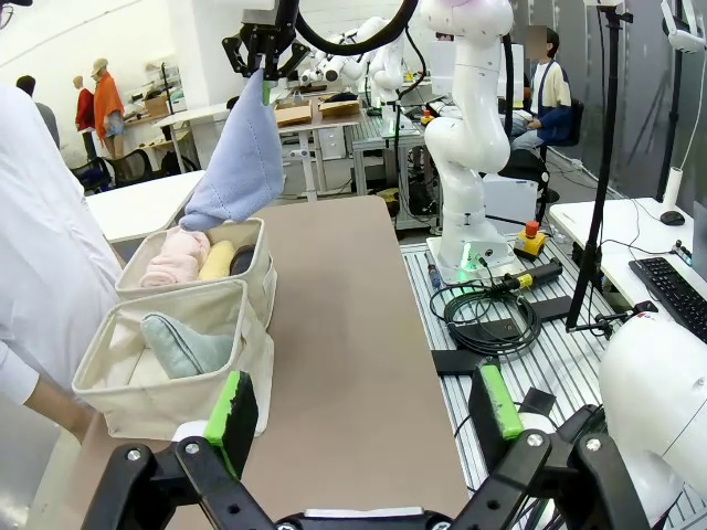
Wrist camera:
Need depth of the spot at [403, 169] from the camera.
Around 254.3 cm.
What is the distance between the camera and the spot at [408, 226]?
Estimated at 282.7 cm.
From where this photo was taken, how far away is the spot at [485, 253]?
The camera is 104.5 cm from the spot at [485, 253].
Depth order question: does the spot at [465, 325] come after the spot at [348, 345] going away from the camera?
Yep.
Which one is more distant from the lens: the spot at [538, 320] or the spot at [336, 165]?
The spot at [336, 165] lies farther out.
I'd like to know the distance between the spot at [403, 169] and the spot at [408, 226].
I get 45.4 cm.
Work out how far the spot at [465, 325] is from the spot at [538, 320].
Looks like 17.5 cm.
